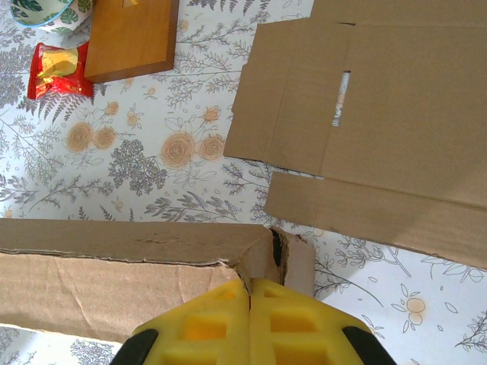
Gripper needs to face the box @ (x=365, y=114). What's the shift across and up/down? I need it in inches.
right 4.4 inches / up 0.5 inches
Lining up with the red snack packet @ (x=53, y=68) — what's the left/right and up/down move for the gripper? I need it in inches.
left 9.9 inches / up 1.7 inches
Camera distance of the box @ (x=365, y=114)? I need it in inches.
10.9 inches
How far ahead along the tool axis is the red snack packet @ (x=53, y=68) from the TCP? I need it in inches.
13.7 inches
